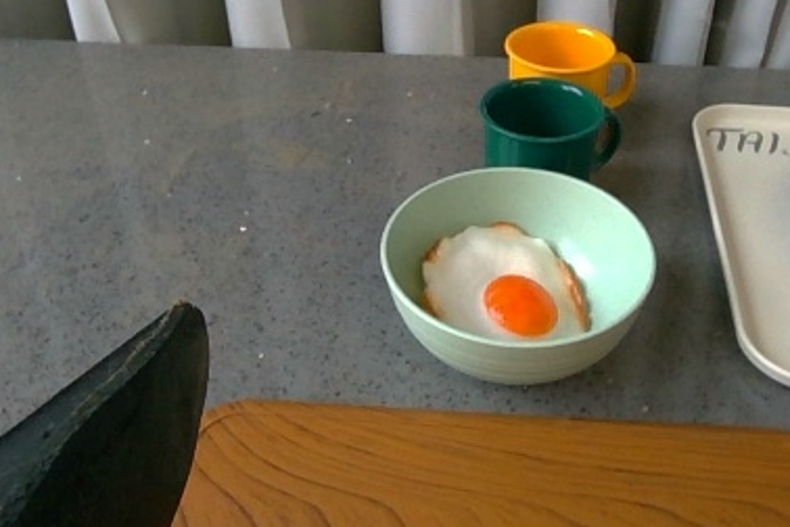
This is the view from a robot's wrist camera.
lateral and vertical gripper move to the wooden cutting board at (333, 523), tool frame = Left 5.7cm / down 20.9cm.
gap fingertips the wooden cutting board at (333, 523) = 25.1cm.
